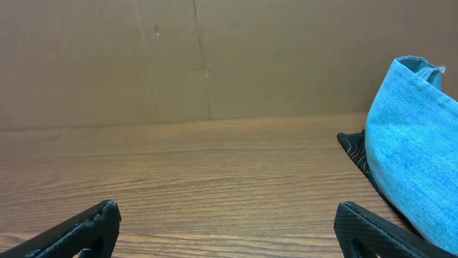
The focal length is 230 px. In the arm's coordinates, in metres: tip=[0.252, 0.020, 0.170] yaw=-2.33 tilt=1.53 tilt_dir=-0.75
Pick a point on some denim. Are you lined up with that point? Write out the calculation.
Denim: pixel (412, 117)
Where the gripper would land, going straight down: below the image
Gap right in the image ≈ 0.269 m
Gap up in the image ≈ 0.248 m
Image right, in the arm's axes = (cos(yaw), sin(yaw)) = (cos(-2.33), sin(-2.33)) = (-0.688, -0.725)
Image up, in the arm's axes = (-sin(yaw), cos(yaw)) = (0.725, -0.688)
Move = gap right × image right + gap up × image up = 0.269 × (-0.688, -0.725) + 0.248 × (0.725, -0.688) = (-0.005, -0.366) m
Target = tip + move = (0.252, 0.020) + (-0.005, -0.366) = (0.247, -0.346) m
Length of the move = √((-0.005)² + (-0.366)²) = 0.366 m
Lined up (within 0.02 m)? 0.366 ≥ 0.02, so no
